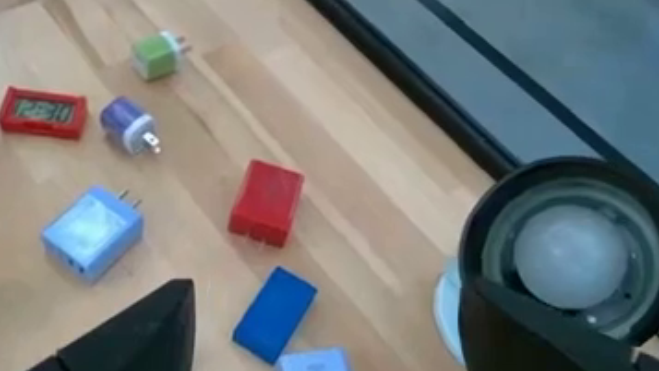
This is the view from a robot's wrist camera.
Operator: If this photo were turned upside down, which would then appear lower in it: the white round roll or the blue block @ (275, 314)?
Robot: the white round roll
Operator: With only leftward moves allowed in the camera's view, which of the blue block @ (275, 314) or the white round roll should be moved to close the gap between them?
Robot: the white round roll
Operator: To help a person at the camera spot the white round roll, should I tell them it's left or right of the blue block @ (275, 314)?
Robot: right
